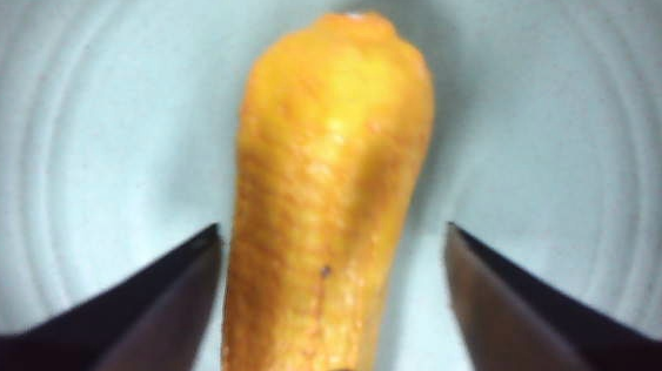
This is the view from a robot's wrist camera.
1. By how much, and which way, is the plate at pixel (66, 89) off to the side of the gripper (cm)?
6.8 cm to the left.
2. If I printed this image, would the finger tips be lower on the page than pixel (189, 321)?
No.
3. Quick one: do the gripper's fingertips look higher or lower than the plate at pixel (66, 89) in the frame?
Lower.
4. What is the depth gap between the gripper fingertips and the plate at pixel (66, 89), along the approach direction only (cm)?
1.6 cm.
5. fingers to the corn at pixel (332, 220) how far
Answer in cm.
3.1 cm.
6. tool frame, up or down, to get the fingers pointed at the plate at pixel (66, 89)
Up.
